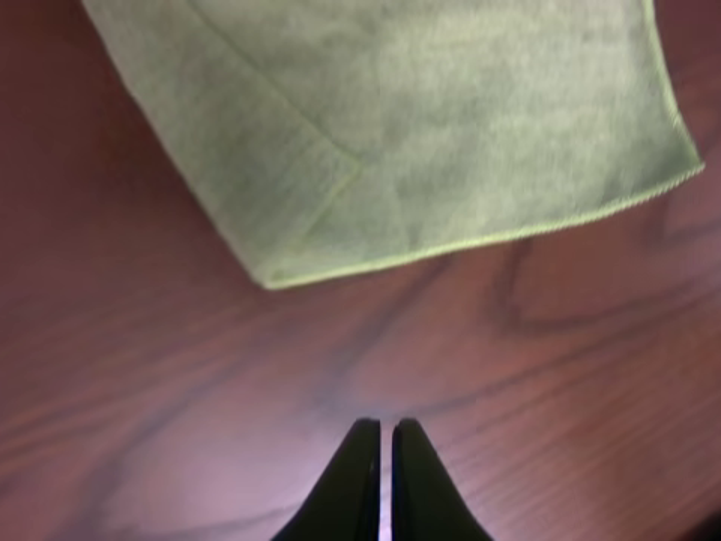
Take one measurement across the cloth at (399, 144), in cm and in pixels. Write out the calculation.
Actual span ≈ 27.1 cm
Opposite edges: (164, 144), (693, 144)
Apparent span = 693 - 164 = 529 px
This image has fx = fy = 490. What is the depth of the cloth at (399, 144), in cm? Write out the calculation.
Distance from the camera = focal length · actual span / apparent span = 490 · 27.1 / 529 = 25.1 cm
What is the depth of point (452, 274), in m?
0.237
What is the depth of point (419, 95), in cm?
23.4
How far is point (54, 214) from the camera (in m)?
0.203
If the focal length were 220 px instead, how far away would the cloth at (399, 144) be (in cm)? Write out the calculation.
Distance from the camera = focal length · actual span / apparent span = 220 · 27.1 / 529 = 11.3 cm
